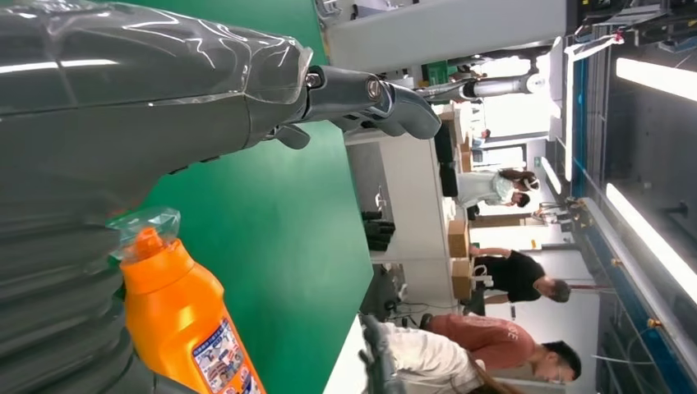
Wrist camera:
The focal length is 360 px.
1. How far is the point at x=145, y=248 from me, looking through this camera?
Around 270 mm
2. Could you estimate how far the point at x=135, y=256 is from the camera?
Around 268 mm
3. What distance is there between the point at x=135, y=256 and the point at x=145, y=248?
Around 10 mm
